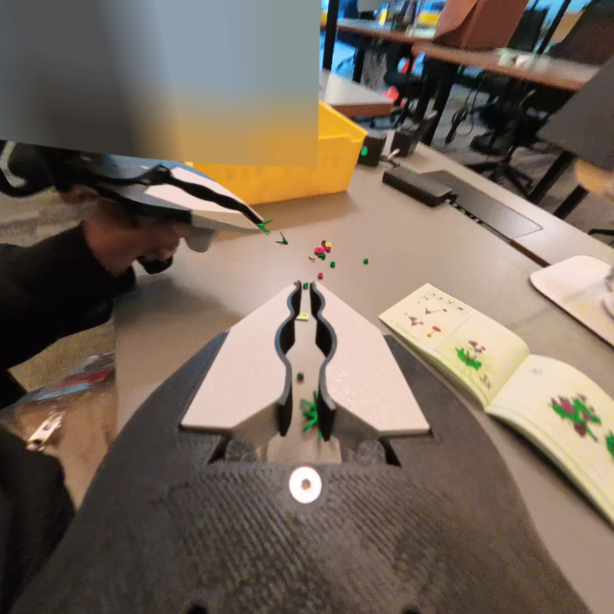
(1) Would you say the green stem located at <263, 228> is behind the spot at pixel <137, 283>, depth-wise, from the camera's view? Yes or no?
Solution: No
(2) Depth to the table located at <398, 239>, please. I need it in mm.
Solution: 416 millimetres
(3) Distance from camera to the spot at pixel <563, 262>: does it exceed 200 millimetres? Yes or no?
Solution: Yes
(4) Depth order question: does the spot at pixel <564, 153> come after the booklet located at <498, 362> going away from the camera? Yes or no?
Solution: Yes
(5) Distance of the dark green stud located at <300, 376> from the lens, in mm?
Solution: 250 millimetres
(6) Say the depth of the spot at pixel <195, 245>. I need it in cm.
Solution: 26.8 centimetres
